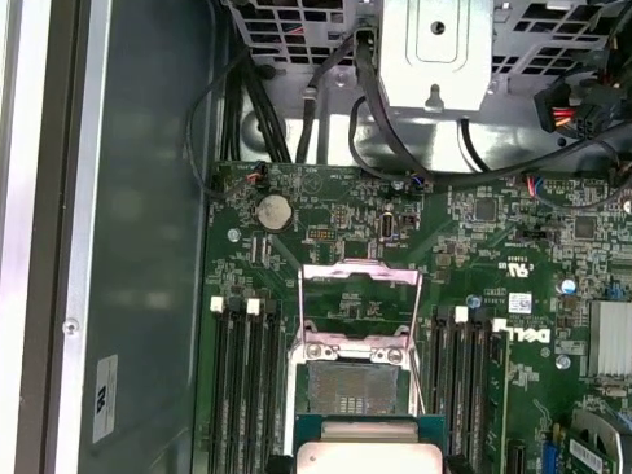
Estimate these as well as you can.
est. distance point (x=570, y=341) to the cpu cover @ (x=359, y=302) (mm) = 124
depth to the cpu cover @ (x=359, y=302) (mm) = 297
the metal drive cage @ (x=442, y=20)–point (x=620, y=225) distance (mm) = 165
front-most of the metal drive cage @ (x=442, y=20), point (x=281, y=222) = metal drive cage @ (x=442, y=20)
distance from point (x=451, y=339) to point (x=267, y=416) (mm) = 115
depth at point (x=451, y=339) (mm) = 287
